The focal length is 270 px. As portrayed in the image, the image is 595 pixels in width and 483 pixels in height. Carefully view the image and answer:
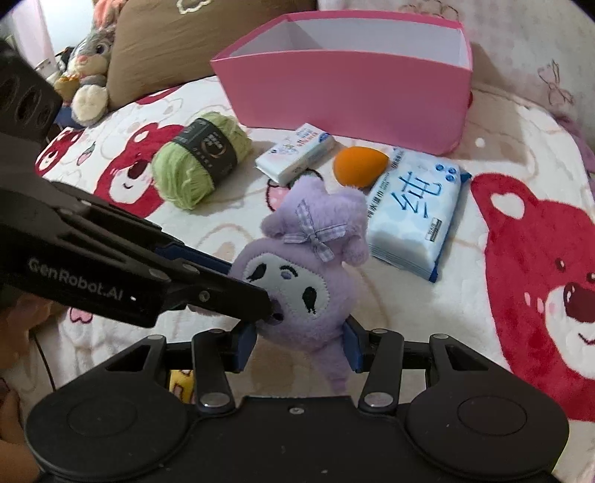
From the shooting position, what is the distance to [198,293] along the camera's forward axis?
11.6 centimetres

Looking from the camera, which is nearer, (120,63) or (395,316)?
(395,316)

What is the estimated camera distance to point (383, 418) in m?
0.05

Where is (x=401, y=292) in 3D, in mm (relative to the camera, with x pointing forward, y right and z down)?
(191, 78, 27)

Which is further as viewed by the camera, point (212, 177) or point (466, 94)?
point (212, 177)

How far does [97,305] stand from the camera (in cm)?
8.7

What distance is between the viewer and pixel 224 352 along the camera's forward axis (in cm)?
9.5

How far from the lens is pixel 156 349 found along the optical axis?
3.01 inches

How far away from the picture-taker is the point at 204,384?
0.06 meters

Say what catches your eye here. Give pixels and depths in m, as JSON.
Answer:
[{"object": "bed blanket", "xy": [465, 297], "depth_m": 0.175}, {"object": "orange sponge", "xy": [359, 164], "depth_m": 0.228}, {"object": "brown pillow", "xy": [178, 44], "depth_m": 0.430}, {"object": "blue wipes pack", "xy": [412, 215], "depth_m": 0.208}, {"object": "pink box", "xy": [346, 100], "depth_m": 0.246}, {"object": "small tissue pack", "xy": [298, 152], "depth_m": 0.274}]

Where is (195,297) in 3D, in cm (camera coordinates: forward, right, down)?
(11.6, -4.5, 1.9)

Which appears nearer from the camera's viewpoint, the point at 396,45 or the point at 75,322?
the point at 75,322

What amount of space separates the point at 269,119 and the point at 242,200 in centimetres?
12.4

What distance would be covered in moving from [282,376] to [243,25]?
547 mm

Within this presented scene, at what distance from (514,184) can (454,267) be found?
0.421 ft

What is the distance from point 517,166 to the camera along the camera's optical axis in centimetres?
21.6

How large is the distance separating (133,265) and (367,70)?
241mm

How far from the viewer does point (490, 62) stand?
0.827 feet
